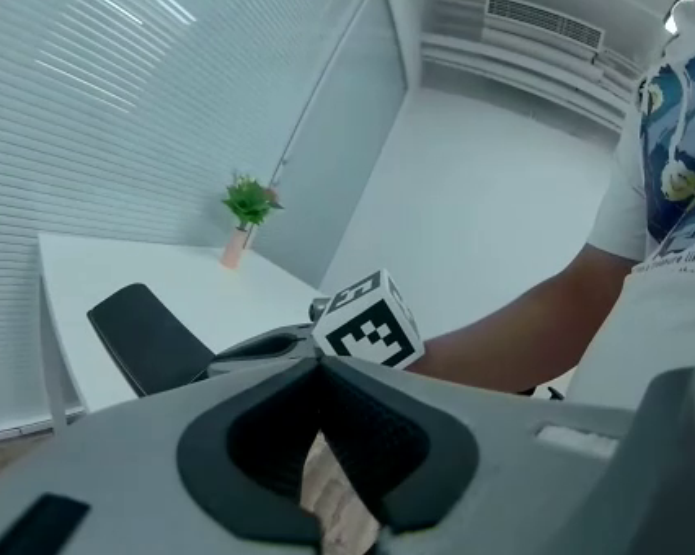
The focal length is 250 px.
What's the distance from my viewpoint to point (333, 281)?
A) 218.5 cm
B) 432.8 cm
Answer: A
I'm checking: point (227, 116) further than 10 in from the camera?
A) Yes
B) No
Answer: A
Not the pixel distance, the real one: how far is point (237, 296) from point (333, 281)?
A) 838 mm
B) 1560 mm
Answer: B
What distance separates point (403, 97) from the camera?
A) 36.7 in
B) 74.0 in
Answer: B
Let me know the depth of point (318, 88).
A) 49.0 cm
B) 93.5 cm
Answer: B
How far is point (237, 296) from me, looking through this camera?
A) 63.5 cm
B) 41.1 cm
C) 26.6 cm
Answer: A
